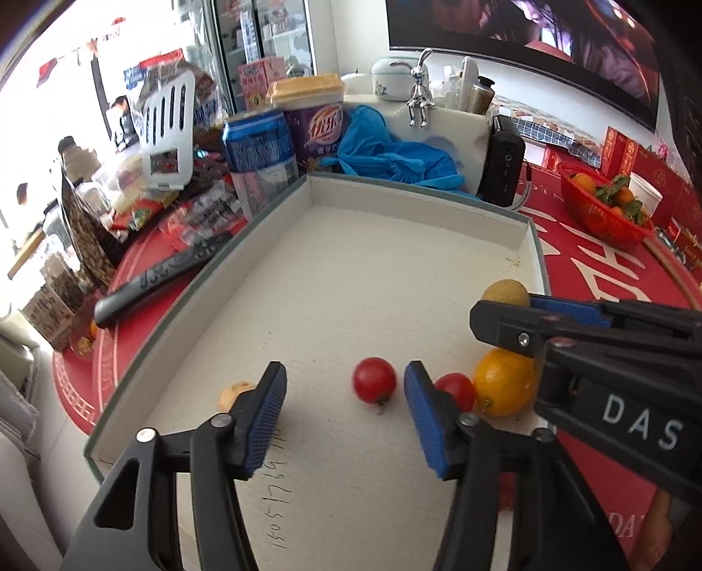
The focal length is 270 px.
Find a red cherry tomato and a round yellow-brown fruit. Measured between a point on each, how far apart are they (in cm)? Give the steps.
Red cherry tomato: at (374, 380), depth ~ 11.8 cm
Round yellow-brown fruit: at (505, 293), depth ~ 11.0 cm
Gap across the image ~ 7.3 cm
Depth gap = 11.8 - 11.0 = 0.8 cm
Distance = sqrt(gap across the image**2 + depth gap**2) = sqrt(7.3**2 + 0.8**2) = 7.3 cm
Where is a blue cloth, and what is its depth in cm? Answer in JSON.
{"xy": [395, 154], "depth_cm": 22.6}
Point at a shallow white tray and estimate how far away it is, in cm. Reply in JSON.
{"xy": [531, 246], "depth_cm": 16.4}
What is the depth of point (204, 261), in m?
0.21
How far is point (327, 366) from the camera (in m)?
0.14
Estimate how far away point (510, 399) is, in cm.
9.7
